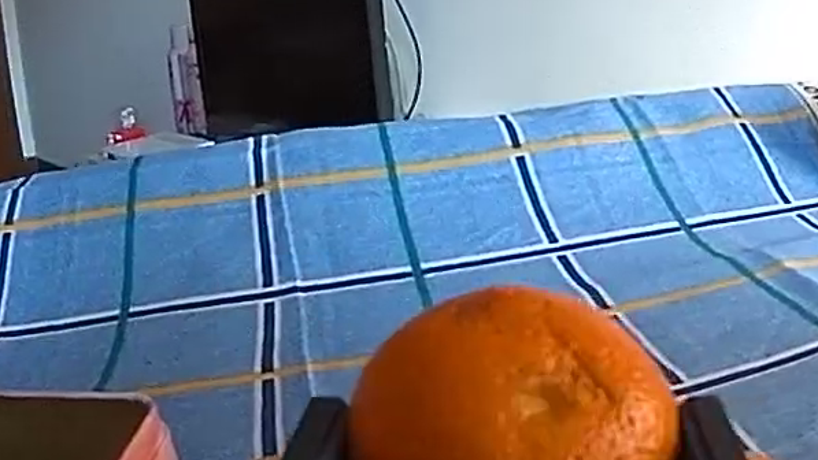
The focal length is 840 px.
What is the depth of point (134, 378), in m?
0.339
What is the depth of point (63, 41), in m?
3.335
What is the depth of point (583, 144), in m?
0.517
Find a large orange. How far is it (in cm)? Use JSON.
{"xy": [510, 433], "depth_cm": 9.7}
